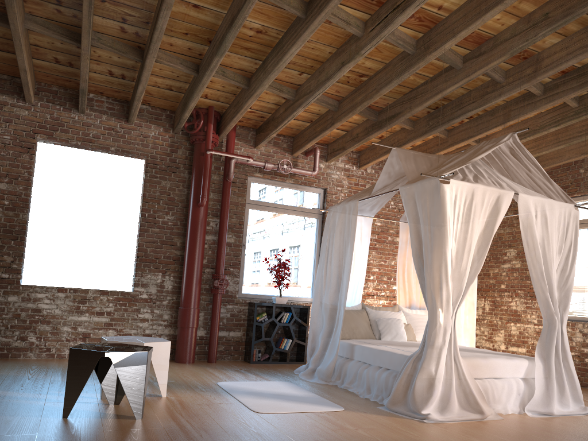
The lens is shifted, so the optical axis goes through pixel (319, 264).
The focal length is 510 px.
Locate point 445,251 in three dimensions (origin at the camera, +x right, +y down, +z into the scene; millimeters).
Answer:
(1103, -109, 4414)

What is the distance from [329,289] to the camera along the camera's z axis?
6.11 meters

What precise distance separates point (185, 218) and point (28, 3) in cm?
303

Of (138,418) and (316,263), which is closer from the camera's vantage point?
(138,418)

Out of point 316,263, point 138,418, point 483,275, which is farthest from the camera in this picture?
point 483,275

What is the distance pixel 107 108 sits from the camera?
6.56 m

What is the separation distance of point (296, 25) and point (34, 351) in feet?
15.8

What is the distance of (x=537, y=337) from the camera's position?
7645mm

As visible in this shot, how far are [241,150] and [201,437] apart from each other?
4926 mm

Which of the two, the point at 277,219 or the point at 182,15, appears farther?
the point at 277,219

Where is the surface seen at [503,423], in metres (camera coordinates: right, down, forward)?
(1.58, 1.36, 4.32)

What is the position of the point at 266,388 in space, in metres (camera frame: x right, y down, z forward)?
(-0.53, 1.26, 5.15)

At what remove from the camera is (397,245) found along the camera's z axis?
333 inches

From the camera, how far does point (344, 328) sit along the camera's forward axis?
6127 mm

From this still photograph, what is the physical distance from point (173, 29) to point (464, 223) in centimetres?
338

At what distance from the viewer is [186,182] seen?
275 inches

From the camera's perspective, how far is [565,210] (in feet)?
16.9

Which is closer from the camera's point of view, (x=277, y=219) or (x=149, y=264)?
(x=149, y=264)

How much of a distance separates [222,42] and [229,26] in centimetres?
22

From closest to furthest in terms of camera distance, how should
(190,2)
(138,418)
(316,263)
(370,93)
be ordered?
(138,418)
(190,2)
(370,93)
(316,263)

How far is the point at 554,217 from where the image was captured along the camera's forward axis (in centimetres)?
504

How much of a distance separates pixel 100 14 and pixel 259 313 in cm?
411

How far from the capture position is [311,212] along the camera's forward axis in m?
7.88
